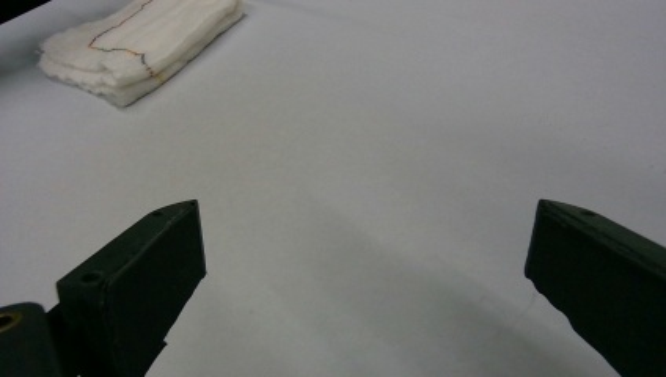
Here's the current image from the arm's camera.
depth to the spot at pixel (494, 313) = 0.120 meters.
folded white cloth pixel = (142, 43)
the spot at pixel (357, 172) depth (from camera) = 0.171 meters.
